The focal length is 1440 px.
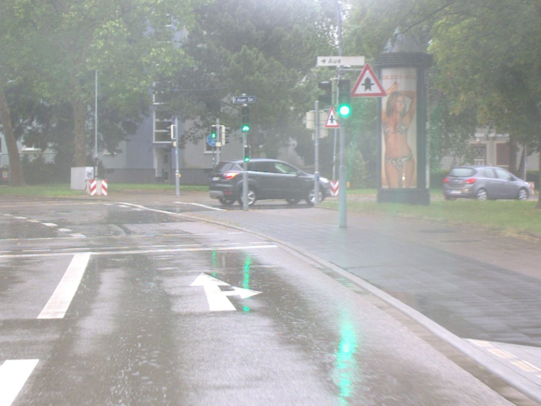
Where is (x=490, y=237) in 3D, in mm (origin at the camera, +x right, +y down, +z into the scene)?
(3971, 624, 26113)

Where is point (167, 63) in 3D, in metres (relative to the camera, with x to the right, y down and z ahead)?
(-4.81, -6.45, 67.47)

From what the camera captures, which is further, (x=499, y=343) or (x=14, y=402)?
(x=499, y=343)

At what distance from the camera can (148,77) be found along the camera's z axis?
68.0m

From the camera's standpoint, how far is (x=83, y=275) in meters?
19.7

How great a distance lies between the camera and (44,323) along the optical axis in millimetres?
13709

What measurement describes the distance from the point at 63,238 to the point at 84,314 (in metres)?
15.0

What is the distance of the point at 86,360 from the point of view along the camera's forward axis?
11.2m

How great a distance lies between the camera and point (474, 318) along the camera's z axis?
540 inches

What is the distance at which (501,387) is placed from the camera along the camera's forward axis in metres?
9.92

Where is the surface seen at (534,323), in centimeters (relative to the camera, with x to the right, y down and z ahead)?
(246, 111, 1347)

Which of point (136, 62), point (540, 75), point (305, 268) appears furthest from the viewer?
point (136, 62)

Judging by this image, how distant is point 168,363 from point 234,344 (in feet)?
3.97

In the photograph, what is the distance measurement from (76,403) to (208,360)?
225 centimetres

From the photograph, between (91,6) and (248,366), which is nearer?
(248,366)

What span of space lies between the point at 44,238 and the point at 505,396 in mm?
20972

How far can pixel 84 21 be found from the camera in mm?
66602

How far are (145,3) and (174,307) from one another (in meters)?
63.1

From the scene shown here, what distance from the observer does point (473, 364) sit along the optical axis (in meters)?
11.2

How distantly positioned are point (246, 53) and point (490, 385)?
59.1m

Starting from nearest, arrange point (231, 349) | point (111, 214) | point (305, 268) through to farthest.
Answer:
point (231, 349)
point (305, 268)
point (111, 214)

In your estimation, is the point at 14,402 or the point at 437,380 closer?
the point at 14,402

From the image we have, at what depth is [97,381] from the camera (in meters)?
10.0
